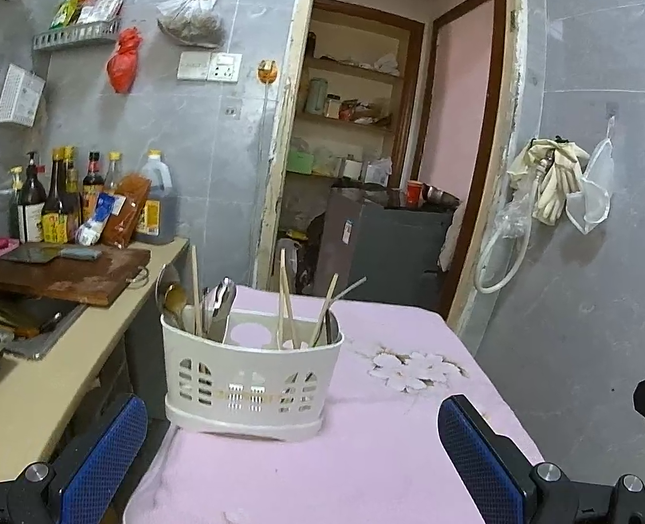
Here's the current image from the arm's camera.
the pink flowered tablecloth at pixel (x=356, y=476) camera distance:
324 millimeters
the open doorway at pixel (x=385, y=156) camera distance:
2241 millimeters
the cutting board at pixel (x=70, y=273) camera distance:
563 millimeters
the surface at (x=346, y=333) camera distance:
632 millimeters
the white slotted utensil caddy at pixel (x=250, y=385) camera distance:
328 millimeters
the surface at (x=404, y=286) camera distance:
1553 millimeters
